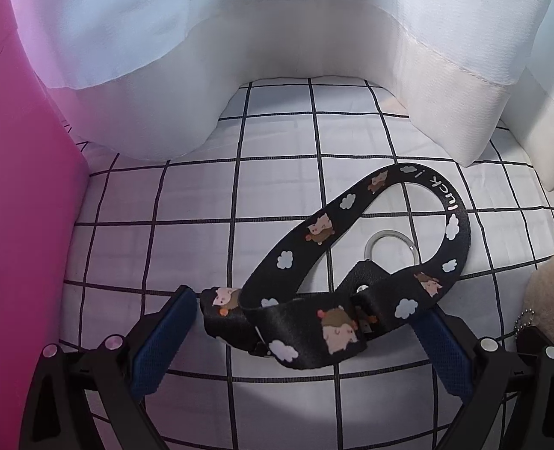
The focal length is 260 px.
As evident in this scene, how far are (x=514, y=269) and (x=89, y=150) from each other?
30.9cm

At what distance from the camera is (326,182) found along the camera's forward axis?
140mm

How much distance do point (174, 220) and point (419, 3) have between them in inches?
6.76

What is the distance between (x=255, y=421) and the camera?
0.093 m

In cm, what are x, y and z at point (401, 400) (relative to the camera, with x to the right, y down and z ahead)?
(5.4, 8.2, 9.1)

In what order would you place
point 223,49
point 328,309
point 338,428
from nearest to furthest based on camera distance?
point 328,309
point 338,428
point 223,49

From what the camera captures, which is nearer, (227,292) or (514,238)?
(227,292)

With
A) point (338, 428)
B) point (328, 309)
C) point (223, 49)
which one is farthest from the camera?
point (223, 49)

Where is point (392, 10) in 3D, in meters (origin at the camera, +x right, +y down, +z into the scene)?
(0.065, -0.127, 0.104)

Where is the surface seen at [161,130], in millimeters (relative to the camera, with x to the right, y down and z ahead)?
(-68, -54, 135)

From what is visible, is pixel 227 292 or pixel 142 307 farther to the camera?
pixel 142 307

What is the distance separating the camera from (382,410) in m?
0.090

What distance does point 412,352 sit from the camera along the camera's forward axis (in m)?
0.100

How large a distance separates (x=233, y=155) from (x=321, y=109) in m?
0.068

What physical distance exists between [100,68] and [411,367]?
205 mm

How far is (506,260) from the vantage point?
111 mm

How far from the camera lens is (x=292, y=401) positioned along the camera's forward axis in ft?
0.317

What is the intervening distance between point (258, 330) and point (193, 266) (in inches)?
2.63

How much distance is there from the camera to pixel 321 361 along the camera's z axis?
6.1cm

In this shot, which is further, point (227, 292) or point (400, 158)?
point (400, 158)

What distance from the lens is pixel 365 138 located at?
152mm

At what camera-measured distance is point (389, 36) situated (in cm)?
12.7

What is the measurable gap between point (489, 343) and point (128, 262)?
0.547ft
